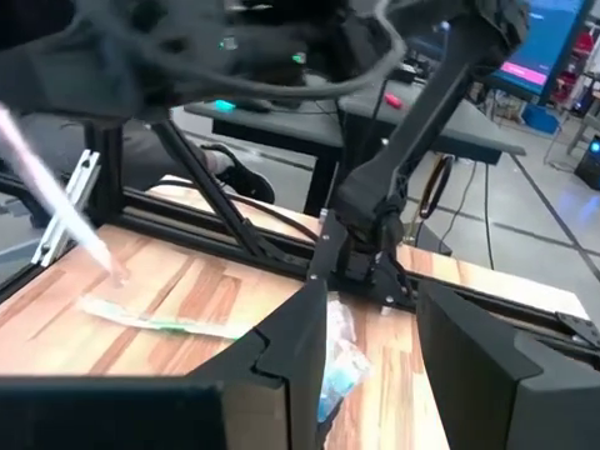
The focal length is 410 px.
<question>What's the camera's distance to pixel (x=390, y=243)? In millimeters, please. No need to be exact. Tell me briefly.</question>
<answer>It's 511 mm away.</answer>
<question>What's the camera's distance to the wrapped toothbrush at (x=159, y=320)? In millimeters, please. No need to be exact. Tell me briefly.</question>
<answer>It's 463 mm away.</answer>
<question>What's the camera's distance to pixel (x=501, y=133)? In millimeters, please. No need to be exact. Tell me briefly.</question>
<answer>It's 975 mm away.</answer>
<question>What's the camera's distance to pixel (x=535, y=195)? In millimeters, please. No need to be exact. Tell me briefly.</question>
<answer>It's 3533 mm away.</answer>
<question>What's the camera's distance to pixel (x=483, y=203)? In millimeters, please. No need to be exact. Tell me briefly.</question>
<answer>It's 3152 mm away.</answer>
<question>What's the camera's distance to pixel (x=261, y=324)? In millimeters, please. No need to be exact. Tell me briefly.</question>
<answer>It's 79 mm away.</answer>
